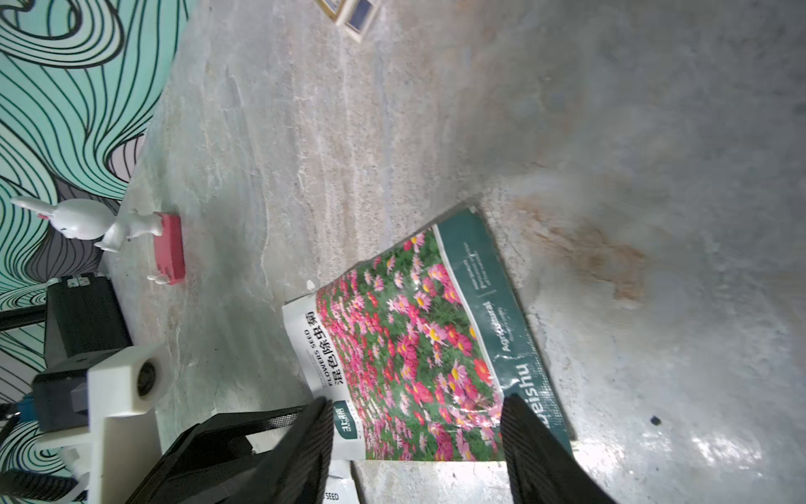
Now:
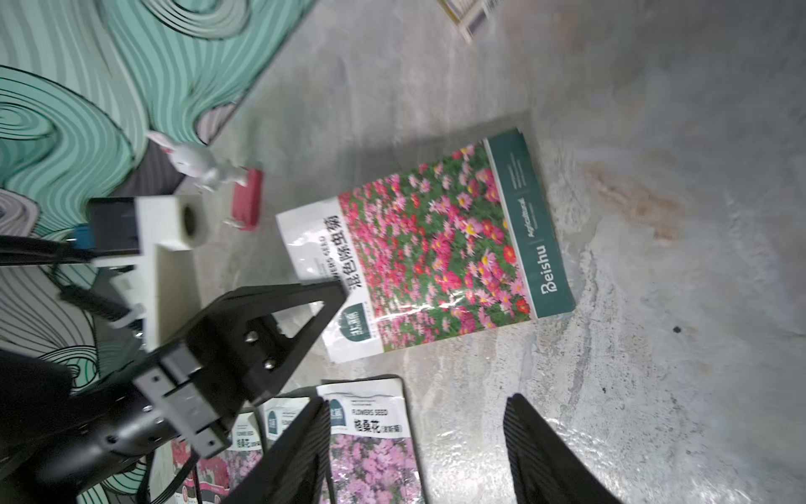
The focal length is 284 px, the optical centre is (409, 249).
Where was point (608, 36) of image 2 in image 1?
[526, 14]
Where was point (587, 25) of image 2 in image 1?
[499, 1]
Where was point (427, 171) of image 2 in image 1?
moved
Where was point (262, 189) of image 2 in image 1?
[182, 235]
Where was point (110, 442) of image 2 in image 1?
out of view
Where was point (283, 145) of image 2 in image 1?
[192, 183]
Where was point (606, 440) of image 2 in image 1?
out of view
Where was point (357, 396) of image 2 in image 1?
hidden
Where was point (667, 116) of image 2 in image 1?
[617, 125]
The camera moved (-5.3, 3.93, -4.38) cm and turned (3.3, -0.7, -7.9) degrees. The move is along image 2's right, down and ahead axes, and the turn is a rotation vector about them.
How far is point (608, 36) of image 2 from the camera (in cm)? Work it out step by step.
In image 1: (526, 14)
Lens distortion: small, but non-square pixels can throw off triangulation
Depth ≈ 15.8 cm
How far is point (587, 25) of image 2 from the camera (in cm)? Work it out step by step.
In image 1: (499, 1)
Lens distortion: small, but non-square pixels can throw off triangulation
Depth ≈ 16.4 cm
